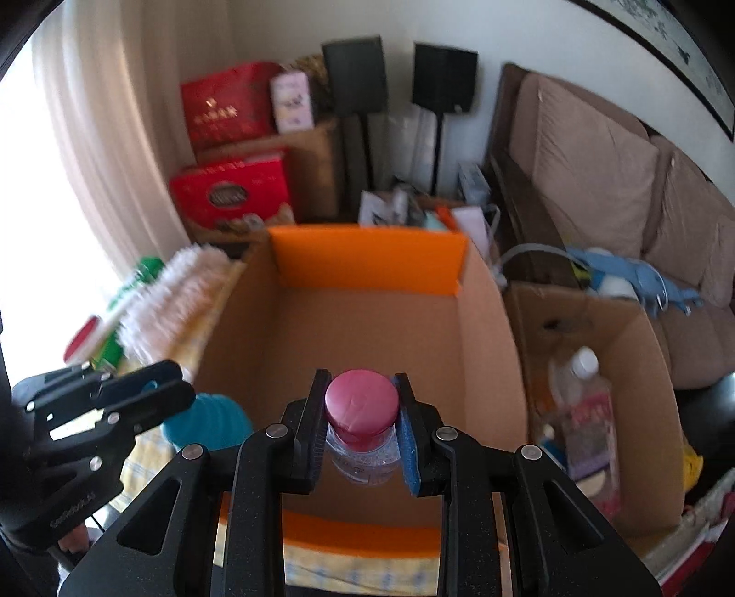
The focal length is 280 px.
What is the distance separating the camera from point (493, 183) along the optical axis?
74.6cm

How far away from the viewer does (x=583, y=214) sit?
1.938 feet

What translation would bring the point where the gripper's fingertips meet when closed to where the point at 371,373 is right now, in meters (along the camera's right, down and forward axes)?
(0.003, -0.011, -0.026)

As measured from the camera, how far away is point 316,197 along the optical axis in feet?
2.392

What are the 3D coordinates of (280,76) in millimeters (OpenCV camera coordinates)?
(-190, -555, 499)

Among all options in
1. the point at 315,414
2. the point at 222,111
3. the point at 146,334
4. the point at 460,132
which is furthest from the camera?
the point at 460,132

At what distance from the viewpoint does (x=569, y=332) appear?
0.332m

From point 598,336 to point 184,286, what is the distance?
60.7 cm

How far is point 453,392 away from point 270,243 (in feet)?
0.869

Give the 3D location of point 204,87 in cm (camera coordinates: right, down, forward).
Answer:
(-37.0, -52.0, 44.7)

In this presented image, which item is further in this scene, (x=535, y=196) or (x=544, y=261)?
(x=535, y=196)

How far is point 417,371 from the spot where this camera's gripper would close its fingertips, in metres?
0.176

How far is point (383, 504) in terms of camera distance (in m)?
0.207

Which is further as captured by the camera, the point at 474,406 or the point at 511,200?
the point at 511,200

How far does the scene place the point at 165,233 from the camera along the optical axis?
21.57 inches

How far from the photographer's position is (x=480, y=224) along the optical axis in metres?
0.701

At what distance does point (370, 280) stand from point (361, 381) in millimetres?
257

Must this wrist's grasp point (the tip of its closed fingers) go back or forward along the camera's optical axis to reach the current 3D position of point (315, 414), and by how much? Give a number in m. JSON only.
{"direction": "back", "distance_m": 0.041}

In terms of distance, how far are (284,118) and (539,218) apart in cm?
65.0

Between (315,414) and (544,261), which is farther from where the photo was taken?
(544,261)

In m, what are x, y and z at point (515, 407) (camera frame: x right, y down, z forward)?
(0.118, 0.077, 0.181)

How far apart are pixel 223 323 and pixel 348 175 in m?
0.838

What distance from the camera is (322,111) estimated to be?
656mm

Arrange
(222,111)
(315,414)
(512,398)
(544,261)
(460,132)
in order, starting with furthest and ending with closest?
(460,132), (222,111), (544,261), (512,398), (315,414)

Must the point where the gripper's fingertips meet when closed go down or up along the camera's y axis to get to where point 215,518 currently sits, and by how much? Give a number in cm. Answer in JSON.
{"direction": "down", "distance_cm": 2.2}

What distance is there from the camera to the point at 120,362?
1.003 feet

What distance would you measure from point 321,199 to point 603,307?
2.279 ft
